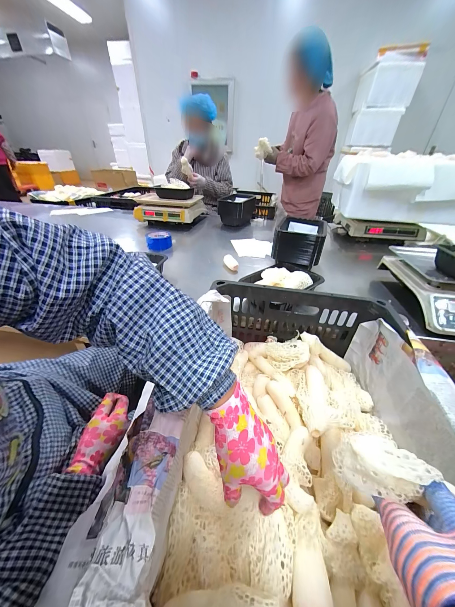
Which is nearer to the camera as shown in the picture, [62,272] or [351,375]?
[62,272]

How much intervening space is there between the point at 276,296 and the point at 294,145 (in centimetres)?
145.0

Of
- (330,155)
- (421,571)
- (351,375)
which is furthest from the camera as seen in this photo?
(330,155)

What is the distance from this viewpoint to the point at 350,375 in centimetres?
50.0

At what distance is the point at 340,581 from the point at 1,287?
0.504m

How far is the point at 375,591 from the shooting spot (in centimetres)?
26.8

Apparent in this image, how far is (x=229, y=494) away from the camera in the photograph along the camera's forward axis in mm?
255

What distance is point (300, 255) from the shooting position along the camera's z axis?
703 millimetres

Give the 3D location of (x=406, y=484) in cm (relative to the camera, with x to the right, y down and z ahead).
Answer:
(16.6, 16.8, 20.3)

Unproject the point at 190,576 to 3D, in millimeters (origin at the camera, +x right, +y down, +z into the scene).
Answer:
(-46, 345, 276)

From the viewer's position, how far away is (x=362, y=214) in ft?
3.305

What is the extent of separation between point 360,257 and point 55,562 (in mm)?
1295

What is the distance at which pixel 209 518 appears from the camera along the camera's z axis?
0.296 metres

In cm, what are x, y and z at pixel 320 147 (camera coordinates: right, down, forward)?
(53.8, -90.4, 126.6)

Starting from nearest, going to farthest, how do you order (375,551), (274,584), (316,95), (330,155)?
(274,584) → (375,551) → (316,95) → (330,155)

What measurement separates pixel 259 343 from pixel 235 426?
331 mm

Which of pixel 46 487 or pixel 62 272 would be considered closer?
pixel 62 272

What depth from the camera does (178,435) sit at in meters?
0.242

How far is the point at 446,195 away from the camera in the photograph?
2.606 feet

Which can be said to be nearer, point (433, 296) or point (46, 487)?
point (46, 487)

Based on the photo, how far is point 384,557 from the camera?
276 mm

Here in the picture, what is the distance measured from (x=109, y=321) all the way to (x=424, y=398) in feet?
1.460

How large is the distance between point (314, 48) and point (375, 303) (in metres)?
1.078
